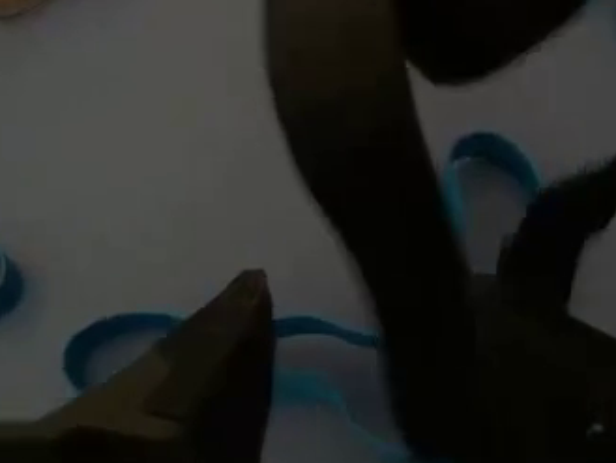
**Question:** I'd like to know which is nearer the camera: point [613, 396] or point [141, 124].
**Answer:** The closer one is point [613, 396].

**Question:** Depth to point [281, 295], please. (in meters)
**Answer:** Approximately 0.255 m.

**Question:** Could you estimate how far point [530, 72] is from the camera? (in meters)
**Answer:** 0.296 m, roughly.

**Question:** Any idea how far point [98, 405] is from point [613, 396]? (in meters)
**Answer:** My estimate is 0.054 m.

**Question:** Point [98, 405] and point [218, 139]: which one is nearer to the camera?
**Answer:** Pretty sure it's point [98, 405].

